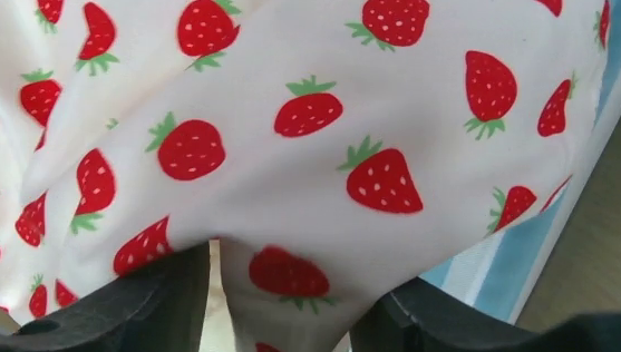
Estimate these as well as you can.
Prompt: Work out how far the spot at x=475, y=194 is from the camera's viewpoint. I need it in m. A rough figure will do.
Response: 0.11

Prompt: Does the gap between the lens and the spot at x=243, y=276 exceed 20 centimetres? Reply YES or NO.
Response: NO.

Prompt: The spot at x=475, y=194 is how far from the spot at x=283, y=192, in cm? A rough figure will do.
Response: 4

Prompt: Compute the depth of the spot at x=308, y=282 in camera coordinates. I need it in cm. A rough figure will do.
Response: 10

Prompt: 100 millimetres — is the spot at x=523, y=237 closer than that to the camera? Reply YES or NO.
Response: NO.

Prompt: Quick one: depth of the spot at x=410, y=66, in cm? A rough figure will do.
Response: 10

